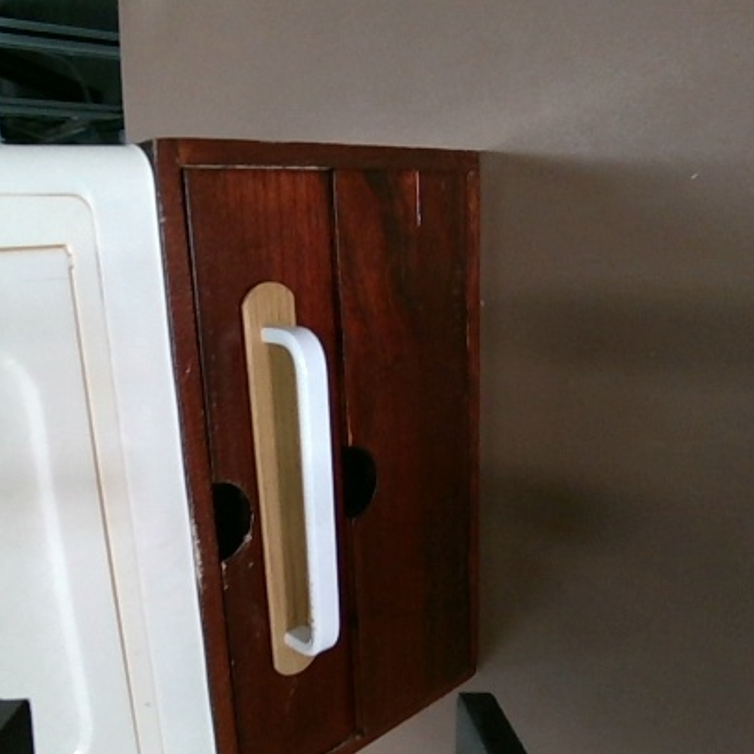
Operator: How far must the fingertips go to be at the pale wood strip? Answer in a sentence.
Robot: Right now, the pale wood strip is 19.2 centimetres from the gripper tips.
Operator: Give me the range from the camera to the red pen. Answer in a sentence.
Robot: I don't see any red pen in this image.
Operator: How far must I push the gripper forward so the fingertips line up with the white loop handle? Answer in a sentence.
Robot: Moving straight along its axis, the tool tip reaches the level of the white loop handle after 17.2 centimetres.
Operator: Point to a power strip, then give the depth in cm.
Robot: This photo doesn't show any power strip.
